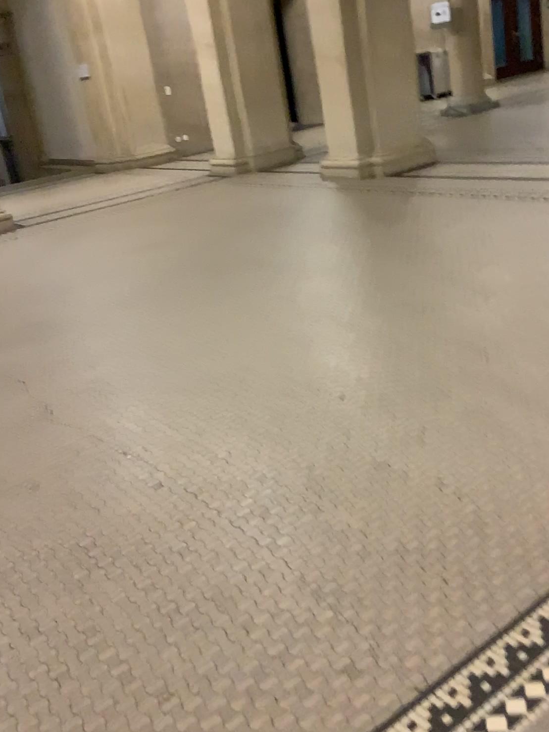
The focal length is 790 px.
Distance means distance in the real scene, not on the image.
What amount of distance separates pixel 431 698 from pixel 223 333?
2.75 meters

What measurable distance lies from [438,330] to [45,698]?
2463mm

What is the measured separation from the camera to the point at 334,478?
2699 mm

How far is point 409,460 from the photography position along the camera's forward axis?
2724mm

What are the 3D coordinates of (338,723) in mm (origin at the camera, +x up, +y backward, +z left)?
(-769, -1749, -139)

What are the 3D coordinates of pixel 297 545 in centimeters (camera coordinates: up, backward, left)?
(-53, -238, -7)

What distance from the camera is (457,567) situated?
2.15m

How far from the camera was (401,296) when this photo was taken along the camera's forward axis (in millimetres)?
4352

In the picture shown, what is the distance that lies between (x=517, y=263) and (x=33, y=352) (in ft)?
9.37

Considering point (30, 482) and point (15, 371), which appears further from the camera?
point (15, 371)

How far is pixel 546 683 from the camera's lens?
1.74 meters

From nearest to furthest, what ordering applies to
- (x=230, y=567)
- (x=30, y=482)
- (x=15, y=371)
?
(x=230, y=567) < (x=30, y=482) < (x=15, y=371)

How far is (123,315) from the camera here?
193 inches

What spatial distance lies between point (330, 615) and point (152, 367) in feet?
7.13

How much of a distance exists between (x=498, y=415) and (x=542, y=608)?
105 cm

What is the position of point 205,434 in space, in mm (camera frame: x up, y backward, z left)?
(-271, -3190, 278)

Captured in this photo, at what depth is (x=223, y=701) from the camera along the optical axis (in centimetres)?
187

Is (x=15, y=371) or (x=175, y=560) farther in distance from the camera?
(x=15, y=371)

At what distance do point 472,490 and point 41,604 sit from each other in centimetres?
133

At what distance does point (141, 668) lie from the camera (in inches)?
79.7

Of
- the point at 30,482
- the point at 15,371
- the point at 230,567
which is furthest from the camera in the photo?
the point at 15,371

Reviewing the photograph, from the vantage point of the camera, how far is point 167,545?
2.50 meters
